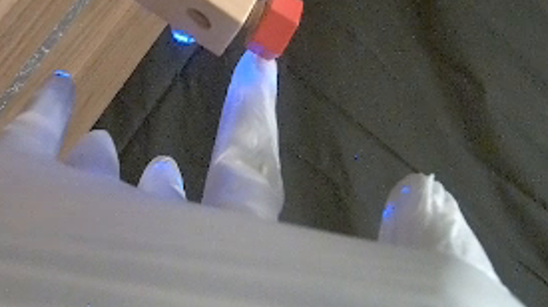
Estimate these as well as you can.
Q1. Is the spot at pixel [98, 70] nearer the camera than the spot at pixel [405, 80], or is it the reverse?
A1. The spot at pixel [98, 70]

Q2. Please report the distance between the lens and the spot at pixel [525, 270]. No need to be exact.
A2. 72 cm

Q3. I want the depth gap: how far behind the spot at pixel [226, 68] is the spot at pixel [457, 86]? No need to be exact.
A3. 11 cm

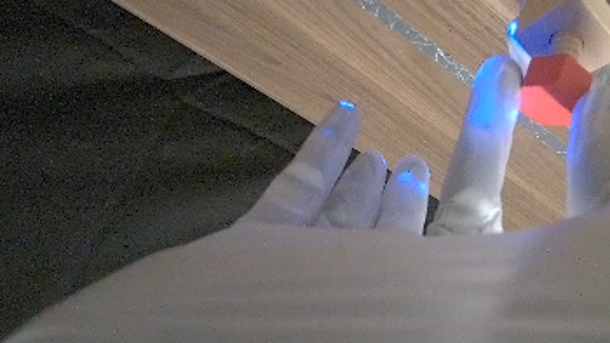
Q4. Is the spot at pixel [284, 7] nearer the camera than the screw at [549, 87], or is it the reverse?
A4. The screw at [549, 87]

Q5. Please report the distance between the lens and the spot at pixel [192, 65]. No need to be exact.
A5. 57 cm

